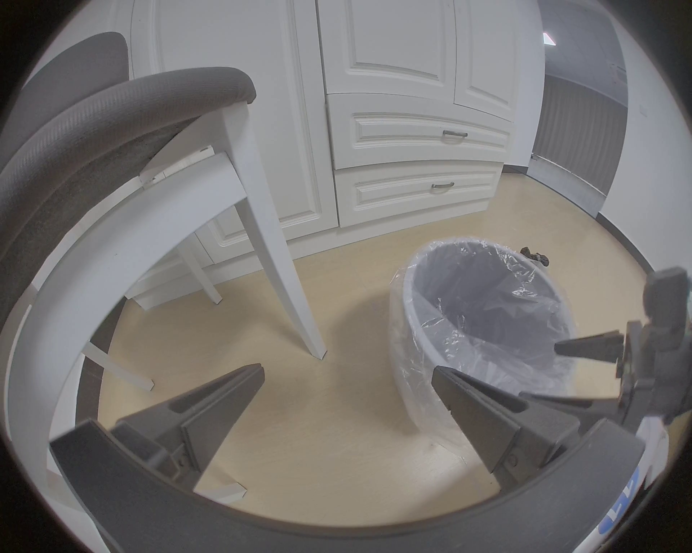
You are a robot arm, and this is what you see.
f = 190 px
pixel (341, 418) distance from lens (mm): 295
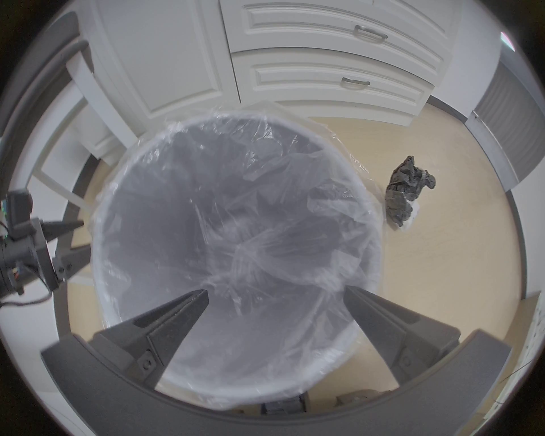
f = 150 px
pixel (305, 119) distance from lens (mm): 498
